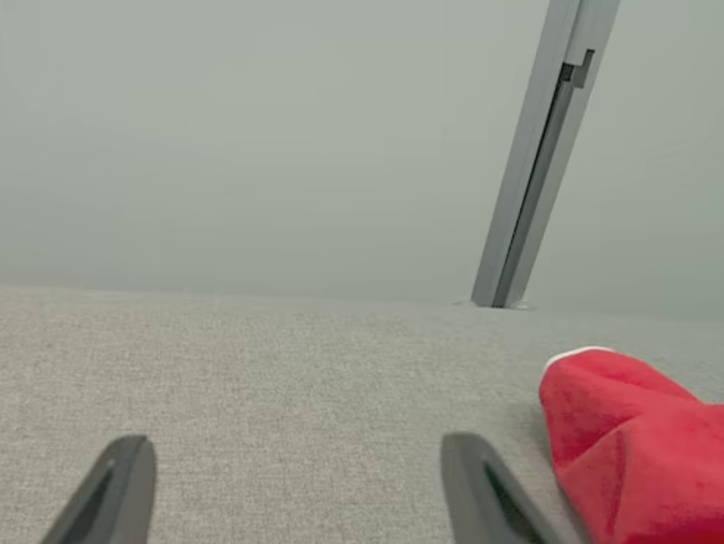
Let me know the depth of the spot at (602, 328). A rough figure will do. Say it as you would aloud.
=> four hundred eighty-one millimetres
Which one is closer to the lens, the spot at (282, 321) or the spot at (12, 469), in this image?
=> the spot at (12, 469)
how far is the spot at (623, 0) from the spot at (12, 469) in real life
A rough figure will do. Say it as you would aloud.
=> six hundred eighty-three millimetres
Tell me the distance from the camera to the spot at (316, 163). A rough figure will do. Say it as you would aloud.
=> seven hundred eighteen millimetres
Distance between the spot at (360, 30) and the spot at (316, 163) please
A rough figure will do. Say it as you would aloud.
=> one hundred twenty-two millimetres
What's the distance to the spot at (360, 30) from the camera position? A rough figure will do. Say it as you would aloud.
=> six hundred eighty-four millimetres
